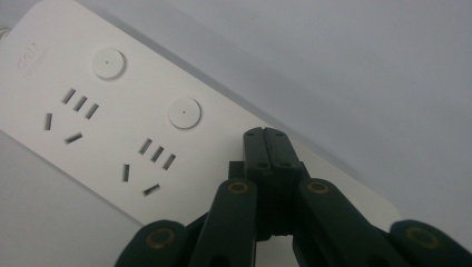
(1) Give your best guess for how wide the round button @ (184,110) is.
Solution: 1.4 centimetres
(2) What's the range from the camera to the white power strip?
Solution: 10.8 centimetres
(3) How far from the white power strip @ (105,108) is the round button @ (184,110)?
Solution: 3.5 centimetres
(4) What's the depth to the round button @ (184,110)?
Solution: 10.8 centimetres
